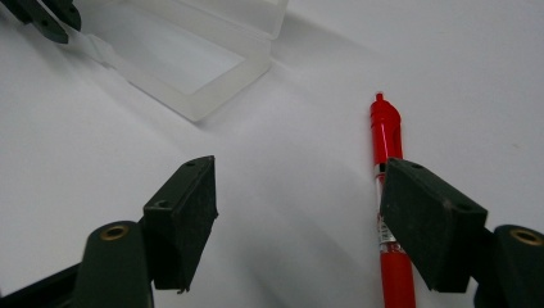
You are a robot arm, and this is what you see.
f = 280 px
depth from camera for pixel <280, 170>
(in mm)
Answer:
approx. 146 mm
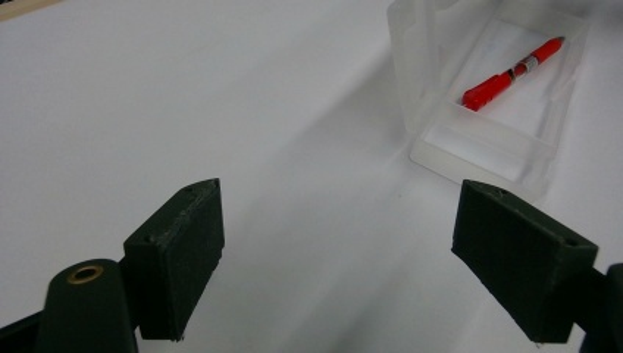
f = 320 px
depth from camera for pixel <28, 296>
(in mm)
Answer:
approx. 148 mm
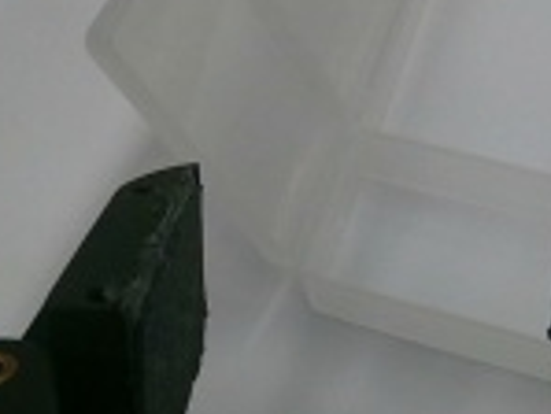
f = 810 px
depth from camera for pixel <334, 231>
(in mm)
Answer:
approx. 203 mm
